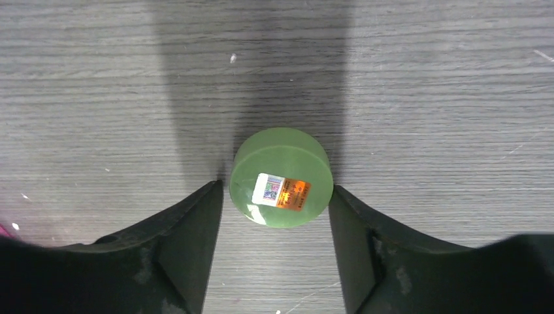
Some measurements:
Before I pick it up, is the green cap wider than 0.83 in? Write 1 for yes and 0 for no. 1
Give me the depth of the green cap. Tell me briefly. Around 5.0 in.
